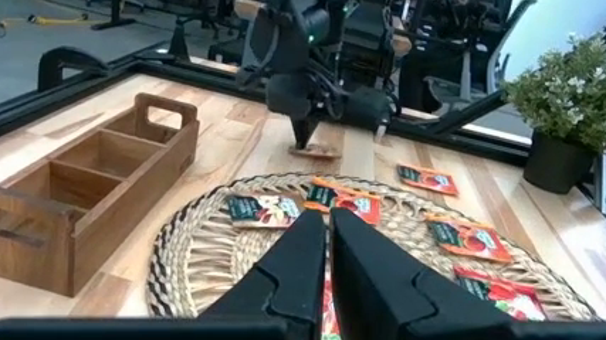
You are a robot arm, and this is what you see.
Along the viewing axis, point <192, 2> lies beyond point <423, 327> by 395.6 cm.
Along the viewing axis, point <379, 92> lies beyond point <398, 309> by 68.3 cm.
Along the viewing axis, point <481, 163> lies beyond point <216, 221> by 38.7 cm.
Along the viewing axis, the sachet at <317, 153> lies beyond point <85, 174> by 27.8 cm.
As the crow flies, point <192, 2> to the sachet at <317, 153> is 378.1 cm.
